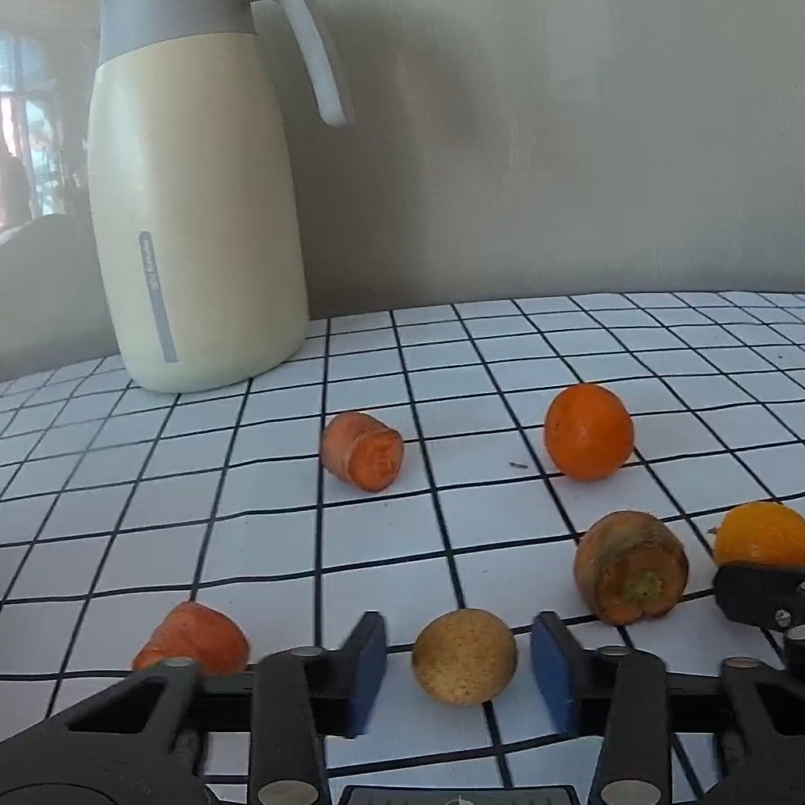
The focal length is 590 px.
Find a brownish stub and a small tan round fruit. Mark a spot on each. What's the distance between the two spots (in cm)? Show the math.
Brownish stub: pixel (631, 568), depth ~ 17.0 cm
Small tan round fruit: pixel (465, 656), depth ~ 14.6 cm
Difference in the image plane ~ 5.3 cm
Depth difference = 17.0 - 14.6 = 2.4 cm
Straight-line distance = sqrt(difference in the image plane**2 + depth difference**2) = sqrt(5.3**2 + 2.4**2) = 5.8 cm
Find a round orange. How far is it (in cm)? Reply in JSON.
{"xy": [588, 431], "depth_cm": 22.8}
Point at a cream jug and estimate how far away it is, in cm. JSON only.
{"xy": [199, 181], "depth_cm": 26.9}
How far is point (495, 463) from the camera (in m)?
0.26
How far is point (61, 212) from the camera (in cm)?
36.4
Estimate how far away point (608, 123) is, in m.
0.41
